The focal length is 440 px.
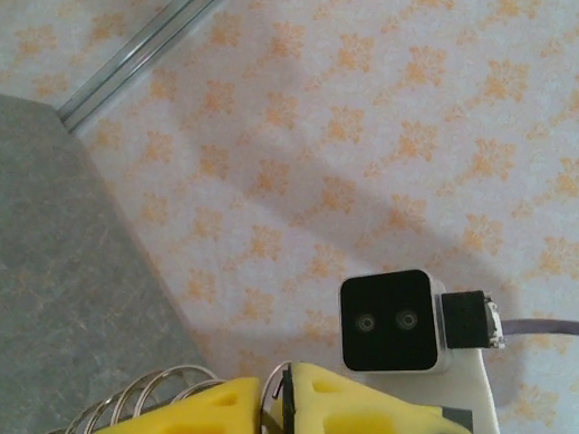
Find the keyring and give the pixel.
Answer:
(269,406)

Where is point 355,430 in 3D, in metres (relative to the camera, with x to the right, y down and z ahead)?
(0.010, 0.033, 0.068)

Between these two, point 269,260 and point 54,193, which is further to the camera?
point 269,260

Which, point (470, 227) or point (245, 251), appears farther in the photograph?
point (245, 251)

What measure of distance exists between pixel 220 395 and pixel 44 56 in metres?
0.62

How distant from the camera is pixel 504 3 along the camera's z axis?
1.755ft

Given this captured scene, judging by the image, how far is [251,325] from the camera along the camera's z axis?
645 mm

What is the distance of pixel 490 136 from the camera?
1.800ft

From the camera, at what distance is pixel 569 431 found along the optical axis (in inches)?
21.47

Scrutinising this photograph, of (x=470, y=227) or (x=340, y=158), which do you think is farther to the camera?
(x=340, y=158)

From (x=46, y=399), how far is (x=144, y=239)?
0.33 meters

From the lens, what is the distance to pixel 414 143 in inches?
22.52

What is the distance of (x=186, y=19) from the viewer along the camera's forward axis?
0.62m

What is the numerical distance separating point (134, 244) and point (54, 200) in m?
0.13

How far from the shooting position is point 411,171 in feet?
1.89

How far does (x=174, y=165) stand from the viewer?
0.66 metres

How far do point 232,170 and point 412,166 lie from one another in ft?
0.82

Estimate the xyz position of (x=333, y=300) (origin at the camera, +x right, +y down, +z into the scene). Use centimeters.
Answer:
(6.0, 11.7, 61.2)
